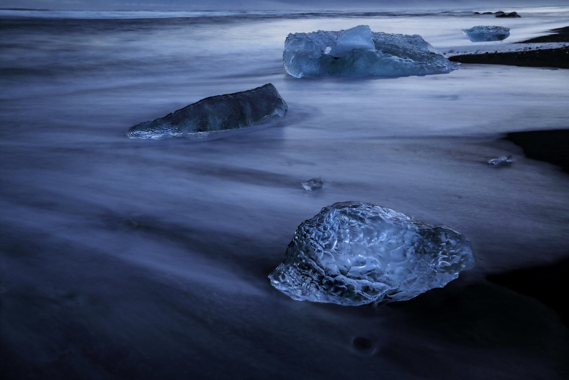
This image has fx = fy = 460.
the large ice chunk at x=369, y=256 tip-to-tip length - 0.85 meters
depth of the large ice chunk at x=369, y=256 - 1.86 meters
